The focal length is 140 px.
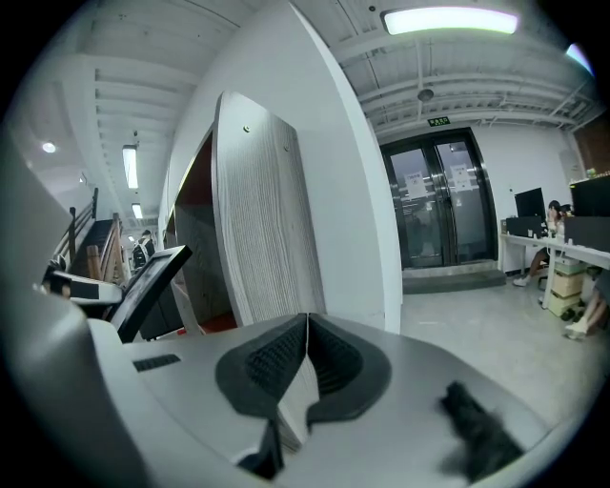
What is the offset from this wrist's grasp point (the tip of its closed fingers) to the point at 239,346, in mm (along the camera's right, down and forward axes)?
(-27, -2, -48)

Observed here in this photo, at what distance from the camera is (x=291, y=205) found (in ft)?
0.566

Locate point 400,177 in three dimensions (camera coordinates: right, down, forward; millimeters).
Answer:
(1702, -1222, 2244)

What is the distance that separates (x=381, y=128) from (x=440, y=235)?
7.013ft

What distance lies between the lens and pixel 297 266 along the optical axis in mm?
169

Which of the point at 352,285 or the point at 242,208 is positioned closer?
the point at 242,208

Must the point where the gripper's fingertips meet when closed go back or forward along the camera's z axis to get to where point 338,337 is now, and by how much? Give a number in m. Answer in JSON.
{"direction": "back", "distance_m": 0.034}

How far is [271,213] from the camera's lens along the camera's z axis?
5.70 inches

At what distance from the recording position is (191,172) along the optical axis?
157mm

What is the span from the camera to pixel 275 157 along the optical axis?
0.158 m

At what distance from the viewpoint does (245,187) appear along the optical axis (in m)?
0.122

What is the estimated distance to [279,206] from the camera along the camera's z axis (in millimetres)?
156

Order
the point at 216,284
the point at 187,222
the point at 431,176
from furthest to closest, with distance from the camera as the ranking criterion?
the point at 431,176, the point at 216,284, the point at 187,222

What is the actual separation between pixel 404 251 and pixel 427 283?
2.369 ft

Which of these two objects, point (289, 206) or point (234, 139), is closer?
point (234, 139)

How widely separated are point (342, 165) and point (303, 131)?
97mm

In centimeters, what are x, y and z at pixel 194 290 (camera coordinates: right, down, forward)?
(-25.0, 10.2, 26.1)

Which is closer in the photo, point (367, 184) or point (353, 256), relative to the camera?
point (367, 184)

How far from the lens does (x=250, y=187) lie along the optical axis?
0.413ft

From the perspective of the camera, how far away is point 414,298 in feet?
6.317

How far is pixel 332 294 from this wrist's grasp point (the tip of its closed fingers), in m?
0.109

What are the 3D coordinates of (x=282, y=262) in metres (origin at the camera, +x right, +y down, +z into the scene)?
(-0.027, 0.020, 0.151)

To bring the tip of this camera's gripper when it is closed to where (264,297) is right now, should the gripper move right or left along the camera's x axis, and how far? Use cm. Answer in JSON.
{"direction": "left", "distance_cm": 3.4}

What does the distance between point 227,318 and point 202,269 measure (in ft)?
0.415

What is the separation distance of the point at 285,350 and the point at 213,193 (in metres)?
0.129

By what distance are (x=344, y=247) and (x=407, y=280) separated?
2.846 meters

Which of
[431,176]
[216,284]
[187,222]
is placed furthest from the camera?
[431,176]
